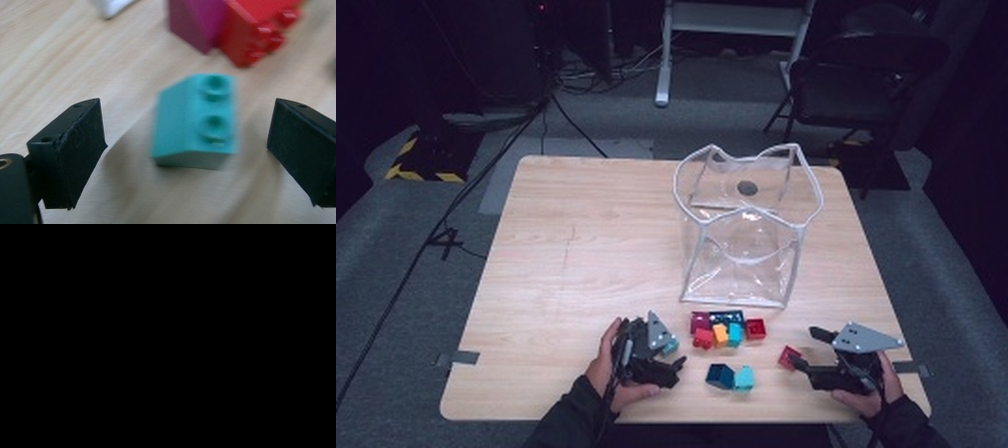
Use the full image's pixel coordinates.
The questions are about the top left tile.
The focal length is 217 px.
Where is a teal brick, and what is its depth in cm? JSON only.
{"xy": [197, 119], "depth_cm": 8.3}
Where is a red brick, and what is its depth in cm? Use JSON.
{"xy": [255, 30], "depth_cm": 9.8}
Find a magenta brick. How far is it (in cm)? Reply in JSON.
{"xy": [197, 22], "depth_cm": 11.0}
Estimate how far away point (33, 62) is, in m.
0.130
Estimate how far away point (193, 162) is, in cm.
9.3
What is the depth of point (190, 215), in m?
0.093
